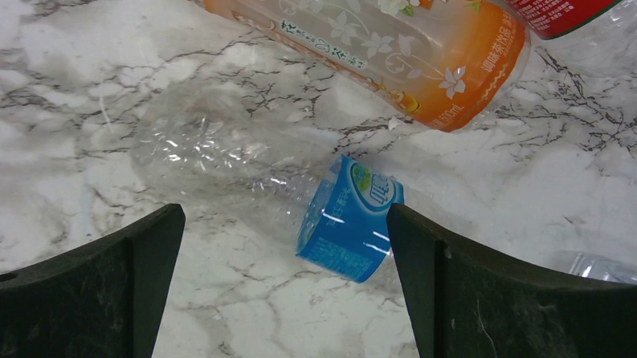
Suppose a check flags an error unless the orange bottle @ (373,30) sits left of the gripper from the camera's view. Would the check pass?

no

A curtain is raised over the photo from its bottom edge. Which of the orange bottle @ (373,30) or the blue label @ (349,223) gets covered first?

the blue label

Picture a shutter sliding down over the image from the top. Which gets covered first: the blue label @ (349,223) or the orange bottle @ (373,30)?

the orange bottle

